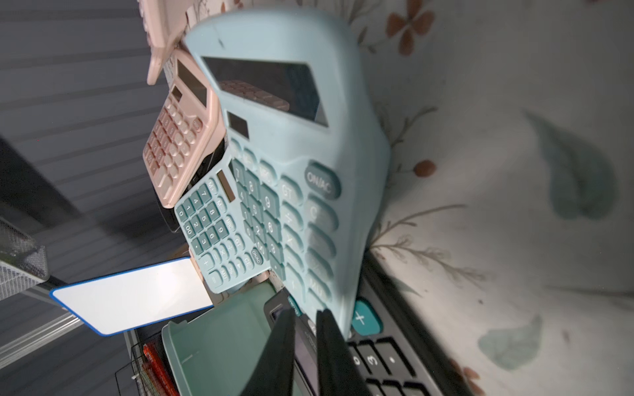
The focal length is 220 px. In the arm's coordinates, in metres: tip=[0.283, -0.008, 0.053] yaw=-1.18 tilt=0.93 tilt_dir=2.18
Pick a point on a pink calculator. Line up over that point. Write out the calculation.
Pink calculator: pixel (188, 131)
Spot straight below the gripper: (348, 287)
Gap right in the picture ≈ -0.232 m
Gap up in the picture ≈ 0.001 m
Picture right, in the arm's axes = (cos(yaw), sin(yaw)) = (cos(-1.18), sin(-1.18)) = (0.381, -0.925)
Picture up, in the arm's axes = (-sin(yaw), cos(yaw)) = (0.925, 0.381)
Move = gap right * picture right + gap up * picture up = -0.232 * (0.381, -0.925) + 0.001 * (0.925, 0.381) = (-0.087, 0.215) m
Goal = tip + move = (0.283, -0.008) + (-0.087, 0.215) = (0.196, 0.207) m
Length of the move = sqrt((-0.087)^2 + 0.215^2) = 0.232 m
Lined up already (within 0.02 m)? 0.232 >= 0.02, so no
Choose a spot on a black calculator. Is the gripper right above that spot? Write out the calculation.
Black calculator: pixel (401, 362)
Spot straight below the gripper: (348, 287)
Gap right in the picture ≈ 0.032 m
Gap up in the picture ≈ -0.030 m
Picture right, in the arm's axes = (cos(yaw), sin(yaw)) = (cos(-1.18), sin(-1.18)) = (0.381, -0.925)
Picture up, in the arm's axes = (-sin(yaw), cos(yaw)) = (0.925, 0.381)
Move = gap right * picture right + gap up * picture up = 0.032 * (0.381, -0.925) + (-0.030) * (0.925, 0.381) = (-0.016, -0.041) m
Goal = tip + move = (0.283, -0.008) + (-0.016, -0.041) = (0.267, -0.049) m
Length of the move = sqrt((-0.016)^2 + (-0.041)^2) = 0.044 m
Lined up (within 0.02 m)? 0.044 >= 0.02, so no
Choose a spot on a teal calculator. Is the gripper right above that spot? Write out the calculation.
Teal calculator: pixel (280, 211)
Spot straight below the gripper: (348, 287)
Gap right in the picture ≈ -0.046 m
Gap up in the picture ≈ 0.018 m
Picture right, in the arm's axes = (cos(yaw), sin(yaw)) = (cos(-1.18), sin(-1.18)) = (0.381, -0.925)
Picture up, in the arm's axes = (-sin(yaw), cos(yaw)) = (0.925, 0.381)
Move = gap right * picture right + gap up * picture up = -0.046 * (0.381, -0.925) + 0.018 * (0.925, 0.381) = (-0.001, 0.049) m
Goal = tip + move = (0.283, -0.008) + (-0.001, 0.049) = (0.282, 0.041) m
Length of the move = sqrt((-0.001)^2 + 0.049^2) = 0.049 m
Lined up (within 0.02 m)? 0.049 >= 0.02, so no
